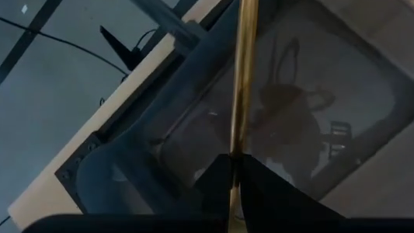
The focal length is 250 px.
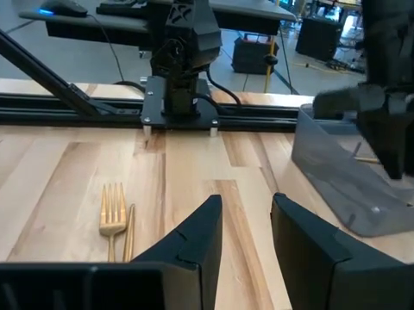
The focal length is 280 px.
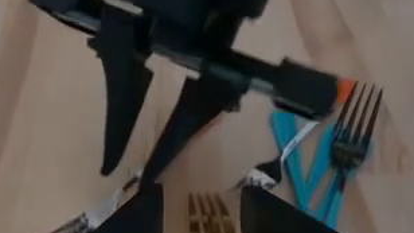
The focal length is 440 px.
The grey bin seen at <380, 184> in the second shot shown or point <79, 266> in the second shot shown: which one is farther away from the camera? grey bin seen at <380, 184> in the second shot shown
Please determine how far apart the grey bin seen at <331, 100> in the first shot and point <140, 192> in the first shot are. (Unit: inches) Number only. 6
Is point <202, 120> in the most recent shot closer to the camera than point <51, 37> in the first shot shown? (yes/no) yes
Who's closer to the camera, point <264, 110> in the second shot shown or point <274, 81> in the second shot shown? point <264, 110> in the second shot shown
